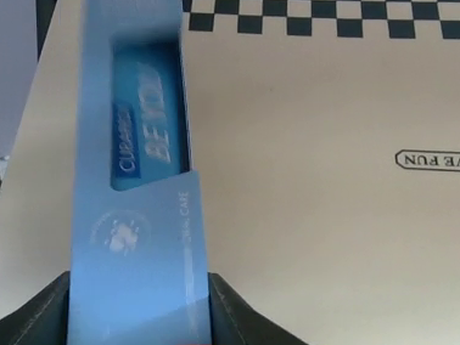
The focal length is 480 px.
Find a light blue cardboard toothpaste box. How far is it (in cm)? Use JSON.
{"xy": [138, 344], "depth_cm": 12.0}
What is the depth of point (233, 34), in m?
0.238
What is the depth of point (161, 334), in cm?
12.1
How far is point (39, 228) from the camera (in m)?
0.196
